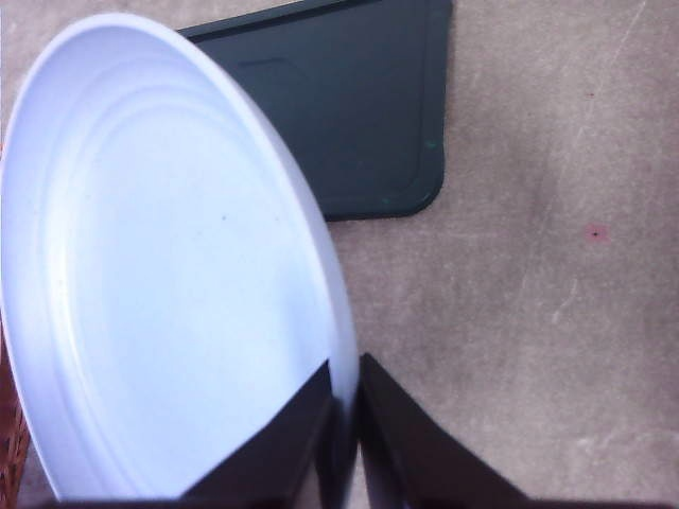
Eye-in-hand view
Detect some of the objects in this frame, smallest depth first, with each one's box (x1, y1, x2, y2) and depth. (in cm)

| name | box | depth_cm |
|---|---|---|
| dark green tray | [180, 0, 452, 220] | 30.1 |
| brown wicker basket | [0, 335, 29, 509] | 31.1 |

